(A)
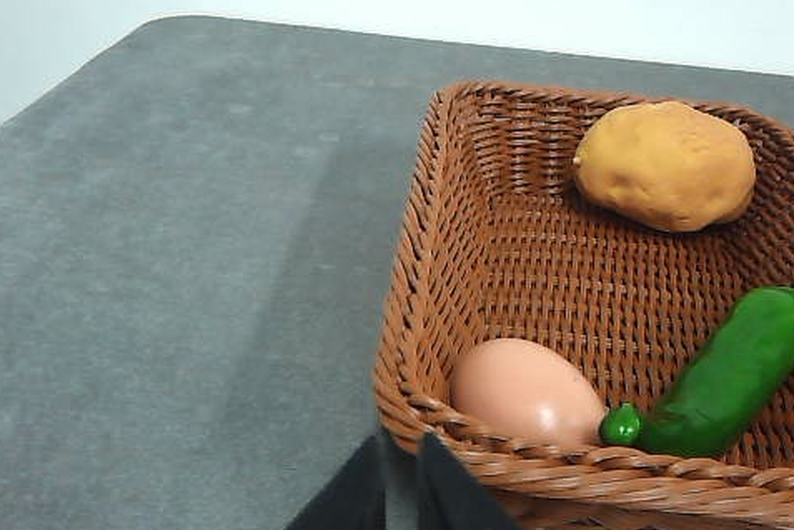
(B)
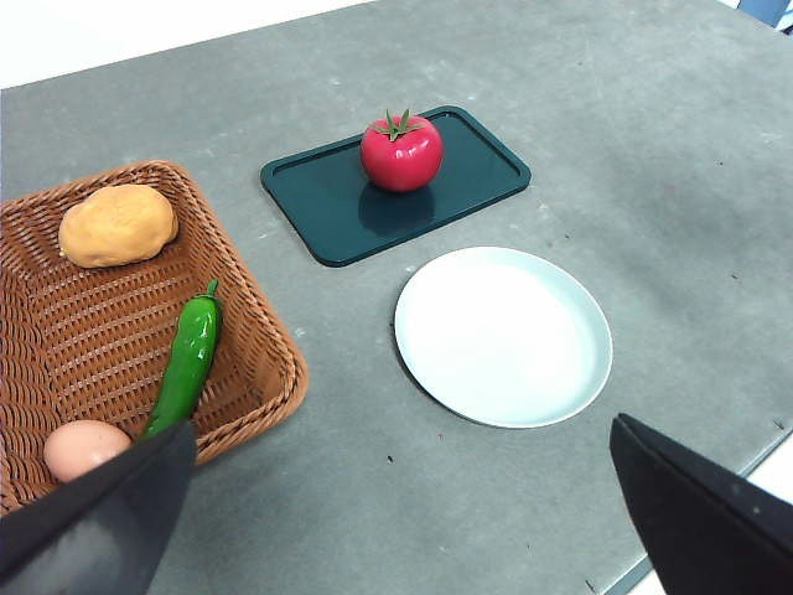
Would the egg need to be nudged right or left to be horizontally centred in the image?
right

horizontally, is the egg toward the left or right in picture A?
right

